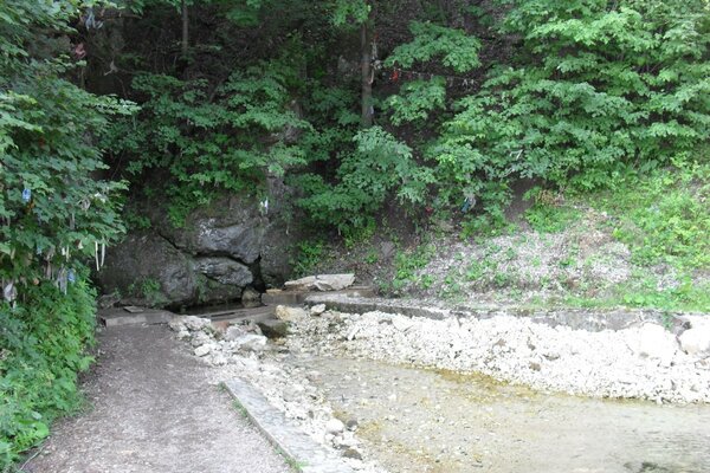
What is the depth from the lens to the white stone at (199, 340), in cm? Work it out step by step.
Edges: (190, 342), (210, 337)
True size parallel to the image plane: about 30.6 cm
Size in the image = sqrt((210 - 190)^2 + (342 - 337)^2) = 21 px
Focal length: about 570 px
Distance = focal length * true size / size in the image = 570 * 30.6 / 21 = 830.6 cm
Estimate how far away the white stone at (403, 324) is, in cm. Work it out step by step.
Edges: (391, 323), (412, 323)
True size parallel to the image plane: about 35.4 cm
Size in the image = 412 - 391 = 21 px
Distance = focal length * true size / size in the image = 570 * 35.4 / 21 = 960.9 cm
